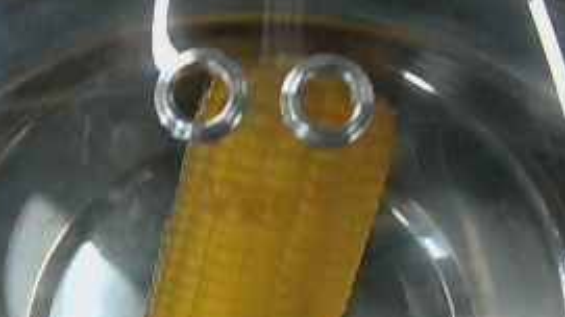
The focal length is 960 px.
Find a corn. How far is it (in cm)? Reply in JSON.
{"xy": [272, 220], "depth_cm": 22.3}
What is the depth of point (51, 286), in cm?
28.3
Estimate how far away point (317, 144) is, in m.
0.219
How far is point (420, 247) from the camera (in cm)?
28.2
